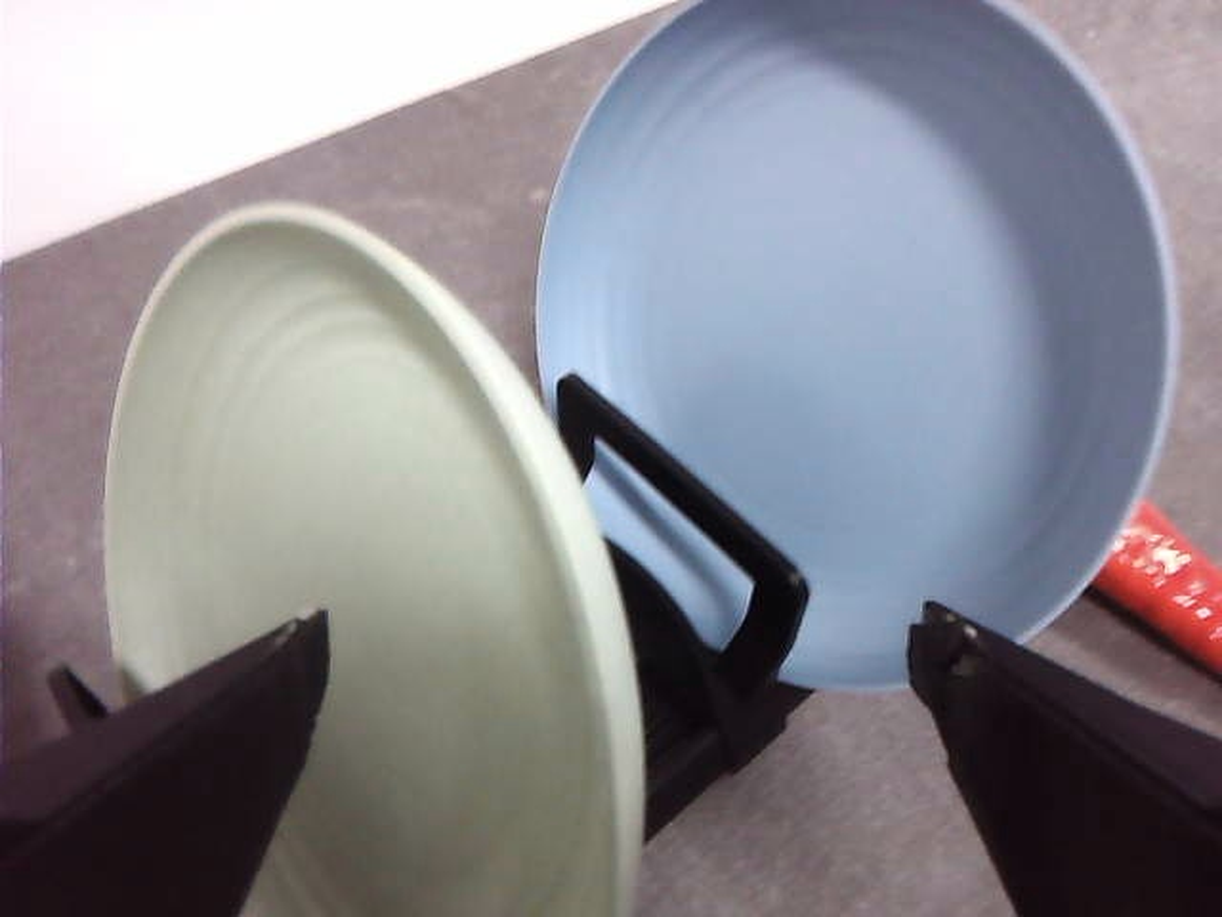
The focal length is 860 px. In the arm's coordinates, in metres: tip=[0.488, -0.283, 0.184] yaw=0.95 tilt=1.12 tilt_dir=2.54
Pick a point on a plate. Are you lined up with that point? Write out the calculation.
Plate: at (860, 262)
Going straight down, the gripper lands at: (632, 668)
Error right in the image ≈ 0.066 m
Error up in the image ≈ 0.149 m
Image right, in the arm's axes = (cos(yaw), sin(yaw)) = (cos(0.95), sin(0.95)) = (0.582, 0.813)
Image up, in the arm's axes = (-sin(yaw), cos(yaw)) = (-0.813, 0.582)
Move = error right × image right + error up × image up = 0.066 × (0.582, 0.813) + 0.149 × (-0.813, 0.582) = (-0.083, 0.140) m
New position = tip + move = (0.488, -0.283) + (-0.083, 0.140) = (0.405, -0.143) m
Length of the move = √((-0.083)² + 0.140²) = 0.163 m
Lined up (within 0.02 m)? 0.163 ≥ 0.02, so no
